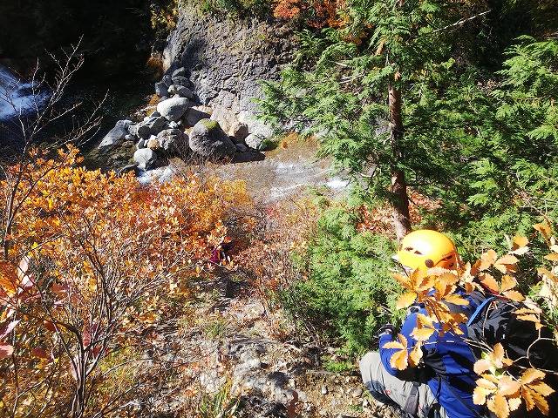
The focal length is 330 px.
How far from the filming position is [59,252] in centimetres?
518

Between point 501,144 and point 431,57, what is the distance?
1627 mm

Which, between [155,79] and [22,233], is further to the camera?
[155,79]

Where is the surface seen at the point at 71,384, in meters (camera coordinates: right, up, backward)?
(-1.68, -1.42, -2.71)

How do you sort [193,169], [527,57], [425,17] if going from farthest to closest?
1. [193,169]
2. [527,57]
3. [425,17]

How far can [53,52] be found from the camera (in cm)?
2119

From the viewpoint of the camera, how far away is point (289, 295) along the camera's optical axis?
482 cm

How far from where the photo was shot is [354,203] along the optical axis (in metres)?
3.88

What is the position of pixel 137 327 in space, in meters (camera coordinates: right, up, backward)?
(-1.68, -1.41, -3.97)

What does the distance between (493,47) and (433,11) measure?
35.0ft

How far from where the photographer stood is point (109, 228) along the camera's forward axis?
5.54 m

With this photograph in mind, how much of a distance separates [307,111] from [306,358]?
3139 millimetres

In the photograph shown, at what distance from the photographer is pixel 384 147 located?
3.78 meters

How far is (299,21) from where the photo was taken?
15.8 metres

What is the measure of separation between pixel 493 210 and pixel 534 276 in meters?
0.82

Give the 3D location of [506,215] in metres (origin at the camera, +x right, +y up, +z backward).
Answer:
(2.42, -0.07, -3.57)

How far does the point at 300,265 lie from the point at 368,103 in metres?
2.78

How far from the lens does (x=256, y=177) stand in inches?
552

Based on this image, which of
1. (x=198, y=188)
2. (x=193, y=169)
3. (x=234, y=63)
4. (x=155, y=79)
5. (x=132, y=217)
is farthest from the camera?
(x=155, y=79)

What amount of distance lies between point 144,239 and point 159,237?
0.79 meters

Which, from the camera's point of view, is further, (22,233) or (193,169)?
(193,169)

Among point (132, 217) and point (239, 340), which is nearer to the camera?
point (239, 340)

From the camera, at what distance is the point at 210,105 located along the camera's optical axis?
1819 centimetres
